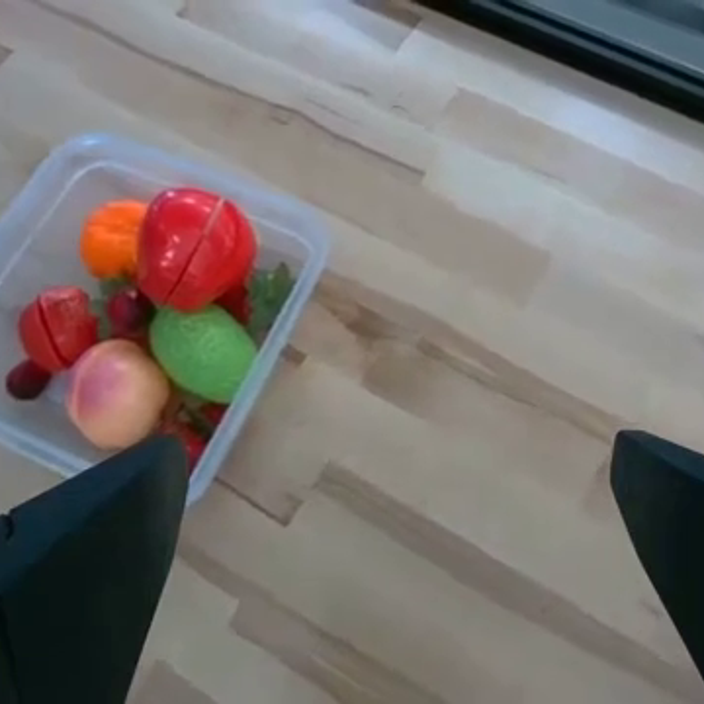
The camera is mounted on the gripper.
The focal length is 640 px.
Question: If the picture loses rows of pixels from its top, does the red fruit located at column 198, row 241 outlast the produce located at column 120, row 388?
Answer: No

Question: Dragging the produce to the left in the image: toward the centre or away from the centre?
Answer: Away from the centre

Question: If this photo were turned upside down, which would then appear higher in it: the red fruit located at column 198, row 241 or the produce?
Answer: The produce

Question: Suppose the photo fades out column by column, beginning on the left. Is the red fruit located at column 198, row 241 gone before the middle of the picture?
Answer: Yes

Question: To keep clear of the produce, should the operator jog the gripper to the right or left, as seen in the camera image?
Answer: Right

